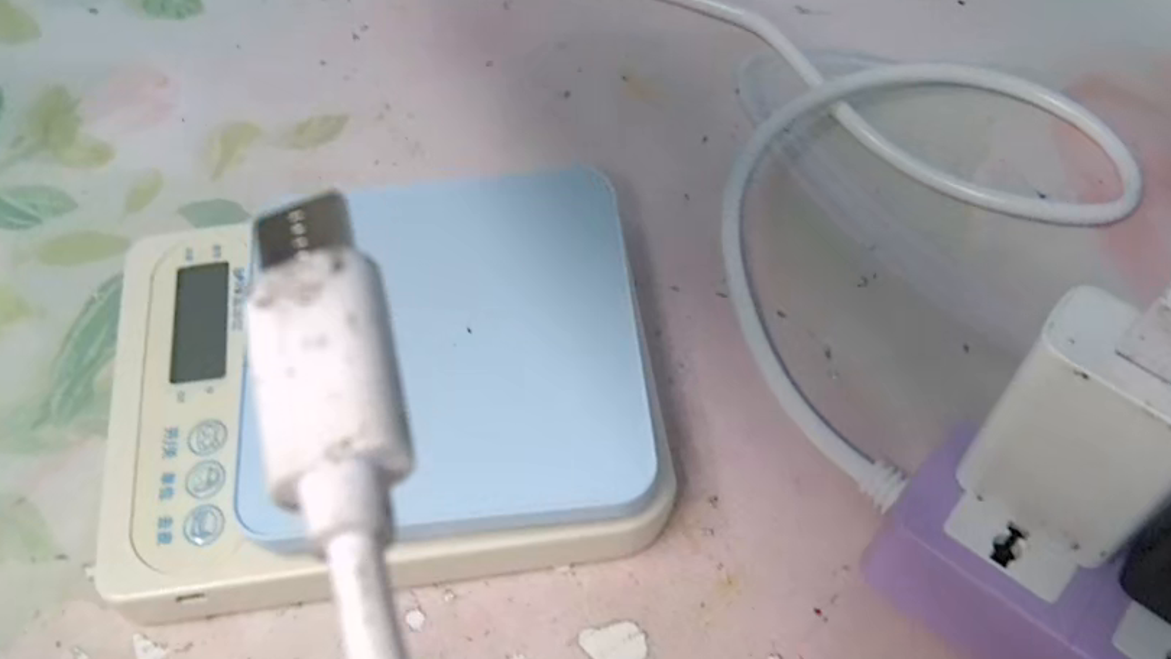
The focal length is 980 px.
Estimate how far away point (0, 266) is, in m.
0.375
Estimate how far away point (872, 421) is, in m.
0.332
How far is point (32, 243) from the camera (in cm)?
37.9
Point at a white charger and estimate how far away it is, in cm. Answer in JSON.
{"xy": [1097, 440], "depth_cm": 24.3}
